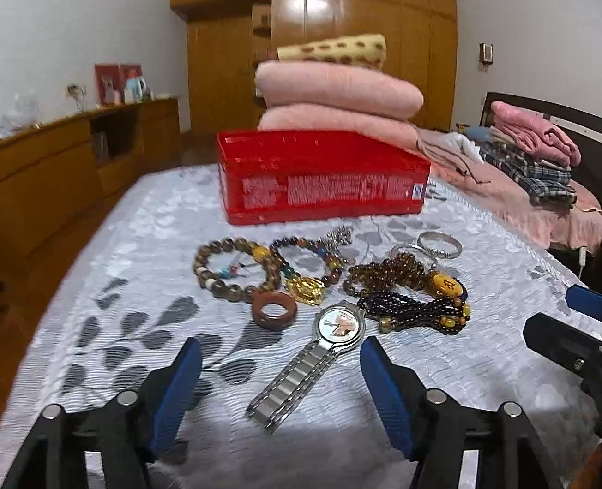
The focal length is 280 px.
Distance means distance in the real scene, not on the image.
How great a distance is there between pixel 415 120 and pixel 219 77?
2642mm

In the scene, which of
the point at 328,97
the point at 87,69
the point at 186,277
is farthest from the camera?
the point at 87,69

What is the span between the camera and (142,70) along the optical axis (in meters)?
2.278

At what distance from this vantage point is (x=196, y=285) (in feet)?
0.647

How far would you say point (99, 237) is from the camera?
0.830 ft

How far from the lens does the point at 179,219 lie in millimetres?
293

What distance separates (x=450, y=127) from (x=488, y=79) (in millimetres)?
1014

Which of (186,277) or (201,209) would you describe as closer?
(186,277)

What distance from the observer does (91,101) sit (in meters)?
1.666

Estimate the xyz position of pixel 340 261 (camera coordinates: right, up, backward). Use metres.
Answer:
(0.032, -0.014, -0.231)

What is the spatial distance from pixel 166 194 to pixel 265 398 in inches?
12.80

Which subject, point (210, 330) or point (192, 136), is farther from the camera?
point (192, 136)

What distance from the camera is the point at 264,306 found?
178mm

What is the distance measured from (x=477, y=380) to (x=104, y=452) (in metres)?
0.181

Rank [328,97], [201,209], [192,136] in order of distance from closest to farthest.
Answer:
[201,209] → [328,97] → [192,136]

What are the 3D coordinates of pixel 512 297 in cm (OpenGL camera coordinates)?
(19.4, -4.3, -20.2)

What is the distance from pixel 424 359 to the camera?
5.85 inches

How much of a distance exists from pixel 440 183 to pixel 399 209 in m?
0.215

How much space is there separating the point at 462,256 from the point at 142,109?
7.903 feet

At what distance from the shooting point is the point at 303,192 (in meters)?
0.283

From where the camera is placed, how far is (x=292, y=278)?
8.04 inches

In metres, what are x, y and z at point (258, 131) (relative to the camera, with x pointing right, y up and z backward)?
(-0.069, 0.191, -0.448)

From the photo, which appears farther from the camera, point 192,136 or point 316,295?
point 192,136
